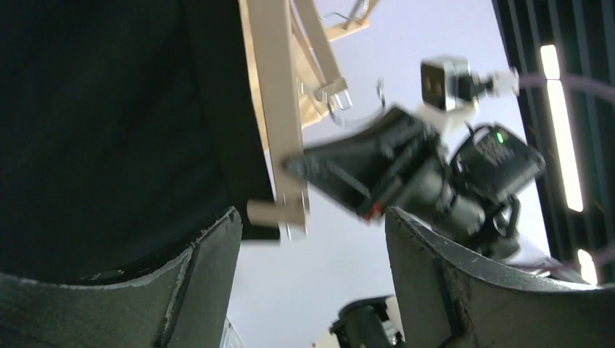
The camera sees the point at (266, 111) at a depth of 23.8 centimetres.
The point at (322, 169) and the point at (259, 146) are 5.6 centimetres apart.
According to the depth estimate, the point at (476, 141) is 30.2 centimetres from the camera.
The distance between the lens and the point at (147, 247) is 30.1 centimetres.
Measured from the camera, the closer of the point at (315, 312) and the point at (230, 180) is the point at (230, 180).
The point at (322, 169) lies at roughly 26.4 centimetres from the camera.
